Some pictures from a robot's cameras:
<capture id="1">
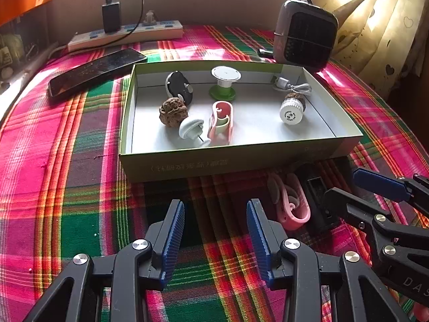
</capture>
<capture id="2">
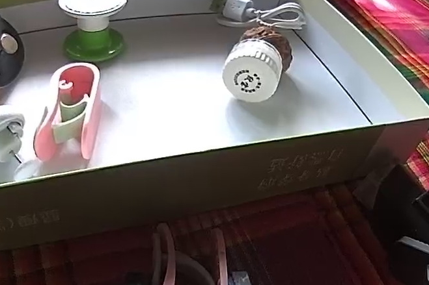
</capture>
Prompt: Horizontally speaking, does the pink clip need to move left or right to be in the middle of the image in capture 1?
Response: left

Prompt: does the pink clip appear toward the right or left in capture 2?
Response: left

